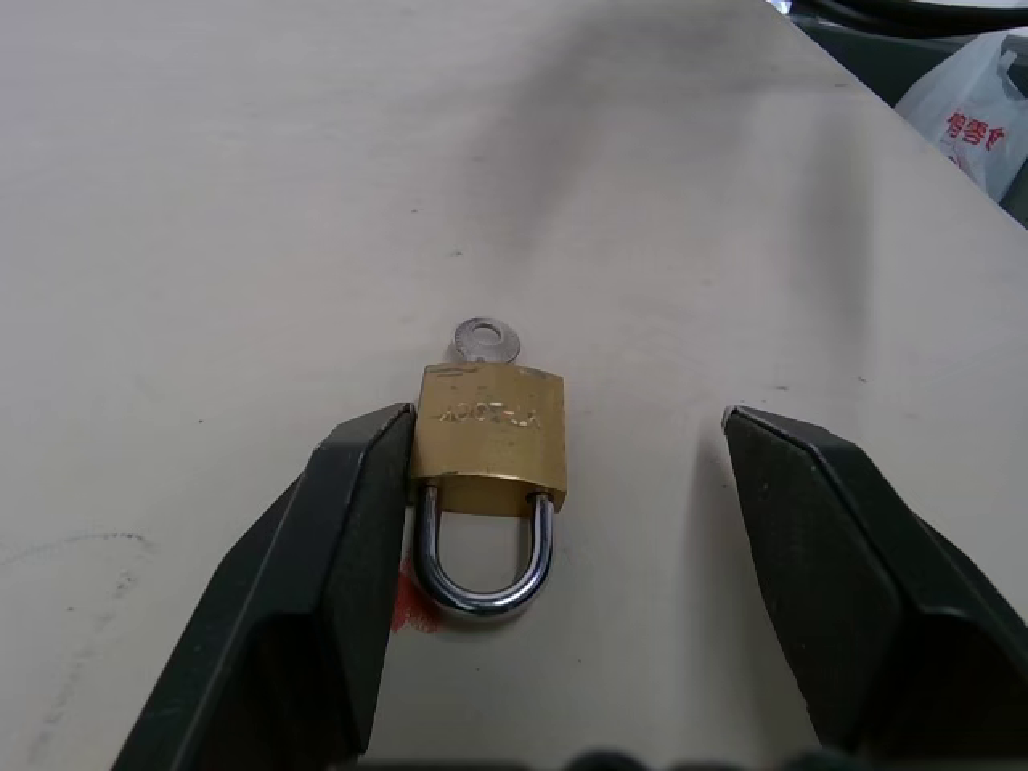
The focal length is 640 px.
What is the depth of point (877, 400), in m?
0.107
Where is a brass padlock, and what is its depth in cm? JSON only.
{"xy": [487, 456], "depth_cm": 8.7}
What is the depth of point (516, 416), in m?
0.092
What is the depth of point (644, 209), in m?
0.138
